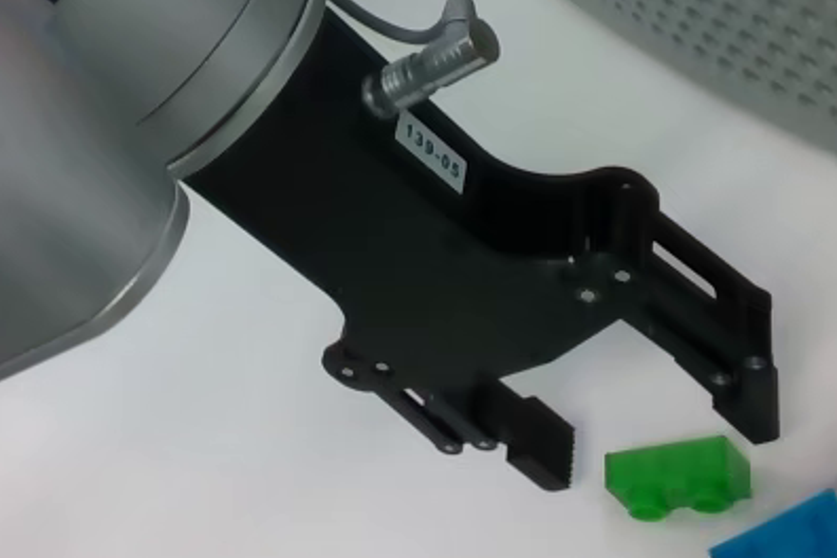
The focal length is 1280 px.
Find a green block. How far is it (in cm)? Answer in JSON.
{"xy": [696, 474], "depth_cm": 30.4}
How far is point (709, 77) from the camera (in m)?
0.374
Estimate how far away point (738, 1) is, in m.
0.309
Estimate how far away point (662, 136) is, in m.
0.399
